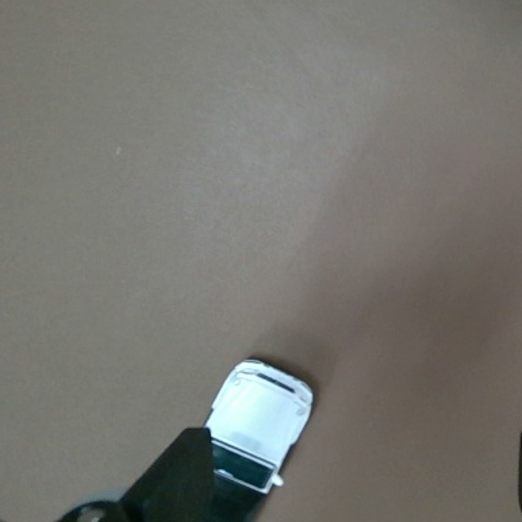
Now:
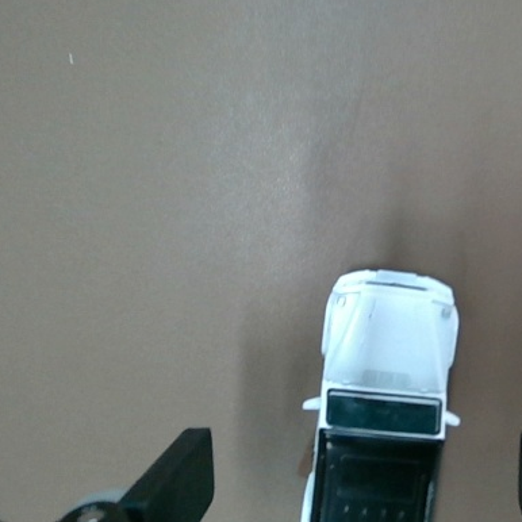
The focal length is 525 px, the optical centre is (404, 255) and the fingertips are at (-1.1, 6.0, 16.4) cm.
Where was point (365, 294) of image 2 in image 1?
[253, 383]
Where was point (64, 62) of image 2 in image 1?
[113, 152]
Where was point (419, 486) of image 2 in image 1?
[238, 517]
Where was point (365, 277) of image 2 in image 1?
[259, 369]
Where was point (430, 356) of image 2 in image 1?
[279, 436]
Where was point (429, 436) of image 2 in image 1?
[257, 488]
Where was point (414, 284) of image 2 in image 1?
[288, 385]
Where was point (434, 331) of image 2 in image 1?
[288, 421]
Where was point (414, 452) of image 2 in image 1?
[243, 495]
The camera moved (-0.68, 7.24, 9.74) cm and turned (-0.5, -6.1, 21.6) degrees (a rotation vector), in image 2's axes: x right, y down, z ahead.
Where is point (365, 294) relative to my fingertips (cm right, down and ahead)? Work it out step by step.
Same point in image 1: (253, 383)
Lens distortion: small
Without the rotation = (253, 383) rotated by (0.5, 6.1, -21.6) degrees = (366, 411)
Shift in y = 411 − 294 = 117 px
Pixels from centre = 411 − 255 = 156 px
Depth = (focal length × move down − pixels from centre × move ahead) / shift = (525 × 7.24 − 156 × 9.74) / 117 = (3801 − 1519.44) / 117 = 2281.56 / 117 = 19.5 cm
Right of the camera = (x − centre x) × depth / focal length = (365 − 404) × 19.5 / 525 = -1.4 cm
Down from the camera = (y − centre y) × depth / focal length = (294 − 255) × 19.5 / 525 = 1.4 cm
From the fingertips = (right, down, depth) − fingertips = (-1.4, 1.4, 19.5) − (-1.1, 6.0, 16.4) = (-0.3, -4.6, 3.1) cm
If I closed now, would that point be between the fingertips? no
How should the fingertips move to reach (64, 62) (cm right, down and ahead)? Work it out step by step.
Same point in image 1: (113, 152)
Lens distortion: small
Without the rotation = (113, 152) rotated by (0.5, 6.1, -21.6) degrees = (164, 251)
Shift in y = 251 − 62 = 189 px
Pixels from centre = 251 − 255 = -4 px
Depth = (focal length × move down − pixels from centre × move ahead) / shift = (525 × 7.24 − (-4) × 9.74) / 189 = (3801 − (-38.96)) / 189 = 3839.96 / 189 = 20.3 cm
Right of the camera ≈ -13.3 cm
Down from the camera ≈ -7.5 cm
From the fingertips = (right, down, depth) − fingertips = (-13.3, -7.5, 20.3) − (-1.1, 6.0, 16.4) = (-12.2, -13.5, 3.9) cm
If I closed now, would that point be between the fingertips? no
